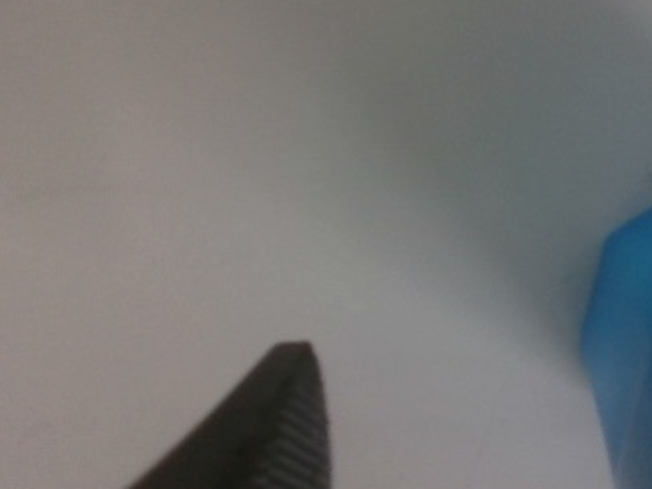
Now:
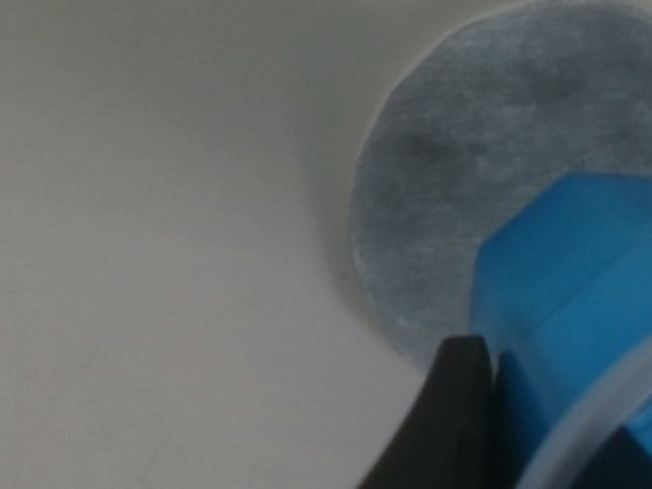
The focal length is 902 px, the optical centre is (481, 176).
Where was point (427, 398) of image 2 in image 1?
on the gripper
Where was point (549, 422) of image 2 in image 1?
on the gripper
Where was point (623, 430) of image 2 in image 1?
on the gripper
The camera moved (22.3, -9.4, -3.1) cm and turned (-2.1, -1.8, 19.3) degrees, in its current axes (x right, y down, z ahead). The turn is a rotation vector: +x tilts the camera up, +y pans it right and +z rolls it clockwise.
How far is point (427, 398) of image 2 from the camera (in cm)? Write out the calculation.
Same point in image 1: it moves with the camera, so can't triangulate
Estimated depth ≈ 9.9 cm
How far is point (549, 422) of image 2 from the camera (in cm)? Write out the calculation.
Same point in image 1: it moves with the camera, so can't triangulate
Estimated depth ≈ 10.3 cm
